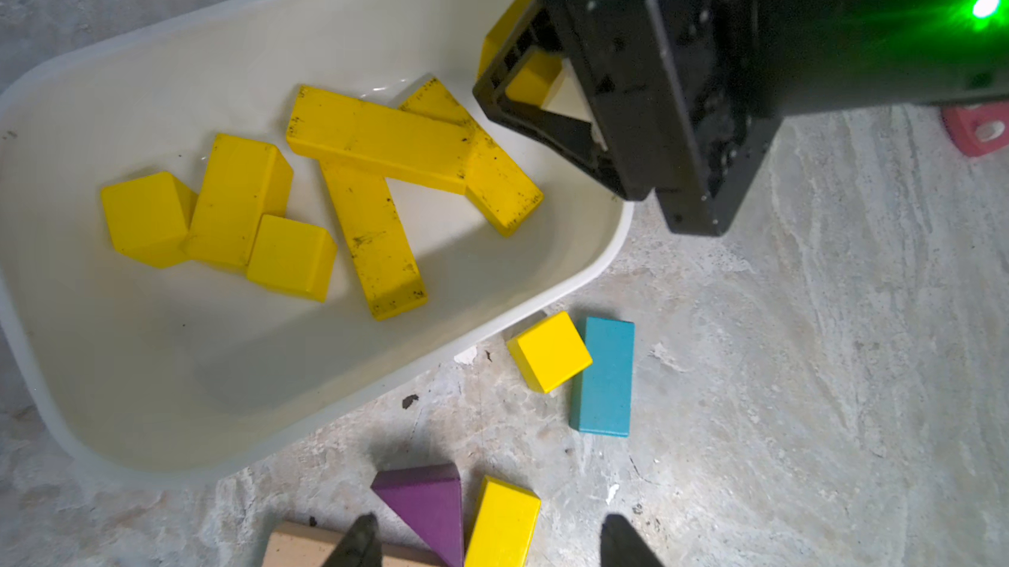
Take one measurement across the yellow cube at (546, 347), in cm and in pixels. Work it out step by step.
Real size ≈ 3.1 cm
Edge pixels: (534, 325), (566, 381)
Size in pixels = √((566 - 534)² + (381 - 325)²) = 64 px
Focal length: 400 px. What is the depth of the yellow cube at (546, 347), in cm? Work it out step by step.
Distance from the camera = focal length · real size / size in pixels = 400 · 3.1 / 64 = 19.4 cm
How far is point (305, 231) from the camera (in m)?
0.19
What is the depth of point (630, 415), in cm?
22.1
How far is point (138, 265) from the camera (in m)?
0.20
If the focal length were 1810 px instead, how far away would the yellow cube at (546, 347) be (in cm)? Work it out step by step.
Distance from the camera = focal length · real size / size in pixels = 1810 · 3.1 / 64 = 87.7 cm
